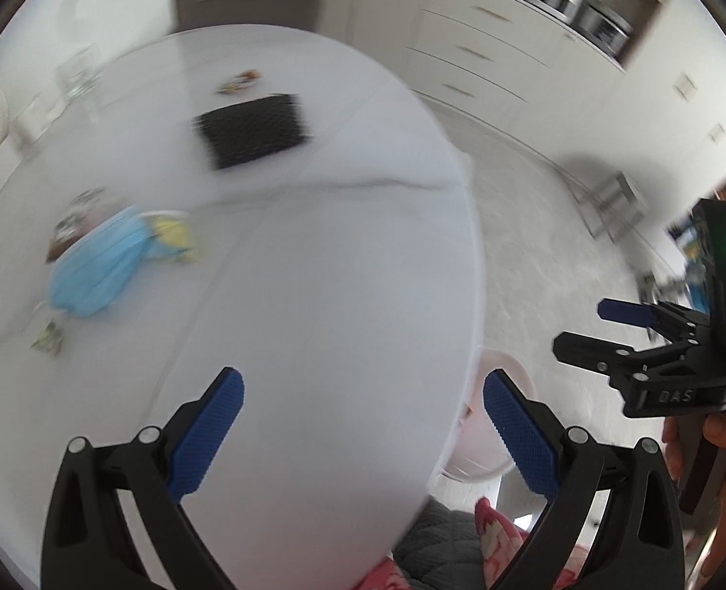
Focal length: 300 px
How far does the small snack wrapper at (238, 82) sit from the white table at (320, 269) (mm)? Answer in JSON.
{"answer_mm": 337}

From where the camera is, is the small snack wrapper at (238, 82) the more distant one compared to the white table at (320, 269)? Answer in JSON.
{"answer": true}

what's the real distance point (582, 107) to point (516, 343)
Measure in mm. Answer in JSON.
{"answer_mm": 1506}

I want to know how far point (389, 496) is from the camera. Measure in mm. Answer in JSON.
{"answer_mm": 203}

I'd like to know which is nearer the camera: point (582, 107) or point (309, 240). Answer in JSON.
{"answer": "point (309, 240)"}

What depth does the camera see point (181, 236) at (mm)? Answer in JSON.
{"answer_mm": 225}

